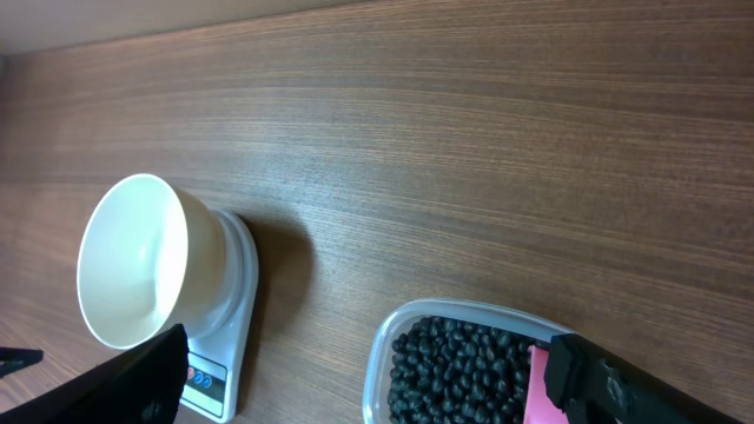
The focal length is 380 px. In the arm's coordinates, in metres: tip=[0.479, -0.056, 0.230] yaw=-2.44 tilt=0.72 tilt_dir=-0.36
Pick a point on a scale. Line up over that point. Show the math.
Scale: at (218, 345)
Spot straight below the gripper: (477, 309)
Gap right in the picture ≈ -0.275 m
Gap up in the picture ≈ -0.049 m
Picture right, in the arm's axes = (cos(yaw), sin(yaw)) = (cos(-2.44), sin(-2.44)) = (-0.764, -0.645)
Picture up, in the arm's axes = (-sin(yaw), cos(yaw)) = (0.645, -0.764)
Move = gap right × picture right + gap up × picture up = -0.275 × (-0.764, -0.645) + (-0.049) × (0.645, -0.764) = (0.178, 0.215) m
New position = tip + move = (0.479, -0.056) + (0.178, 0.215) = (0.657, 0.159) m
Distance to move = √(0.178² + 0.215²) = 0.279 m
Already lined up (within 0.02 m)? 0.279 ≥ 0.02, so no
